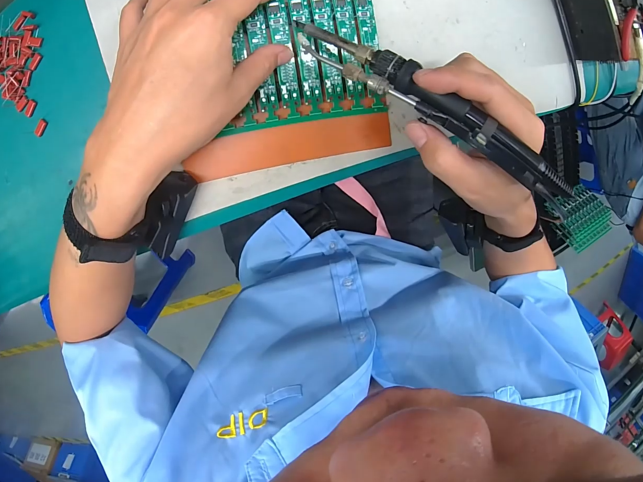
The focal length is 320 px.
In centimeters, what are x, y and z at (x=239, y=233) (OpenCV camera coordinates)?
(-12.6, -1.1, 48.3)

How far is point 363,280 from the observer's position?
1.236 ft

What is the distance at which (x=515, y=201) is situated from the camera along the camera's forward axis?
0.654ft

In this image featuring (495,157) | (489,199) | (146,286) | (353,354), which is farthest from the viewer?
(146,286)

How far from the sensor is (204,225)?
27.2 centimetres

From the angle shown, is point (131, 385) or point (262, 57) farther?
point (131, 385)

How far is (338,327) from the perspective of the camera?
0.34m

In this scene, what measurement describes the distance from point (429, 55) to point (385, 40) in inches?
1.67

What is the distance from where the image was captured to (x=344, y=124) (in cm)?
25.0

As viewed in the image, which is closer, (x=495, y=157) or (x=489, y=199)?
(x=495, y=157)

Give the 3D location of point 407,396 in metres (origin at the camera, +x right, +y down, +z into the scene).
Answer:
(0.027, 0.047, 0.086)

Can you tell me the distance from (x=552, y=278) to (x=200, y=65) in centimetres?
40.9

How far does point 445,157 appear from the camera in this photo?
17.9 cm

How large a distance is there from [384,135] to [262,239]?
265 millimetres

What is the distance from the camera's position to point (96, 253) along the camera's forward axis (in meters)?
0.17

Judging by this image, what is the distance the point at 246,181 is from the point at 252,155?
22mm

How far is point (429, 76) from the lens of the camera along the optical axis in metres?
0.15

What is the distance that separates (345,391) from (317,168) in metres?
0.17

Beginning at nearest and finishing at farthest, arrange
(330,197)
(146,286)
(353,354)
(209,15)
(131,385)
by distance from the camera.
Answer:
(209,15) < (131,385) < (353,354) < (330,197) < (146,286)

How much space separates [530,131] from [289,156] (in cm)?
18.3

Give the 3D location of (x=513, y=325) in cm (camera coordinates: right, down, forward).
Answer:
(18.6, 8.2, 26.2)

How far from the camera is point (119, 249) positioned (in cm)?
18.1

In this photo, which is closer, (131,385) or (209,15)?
(209,15)
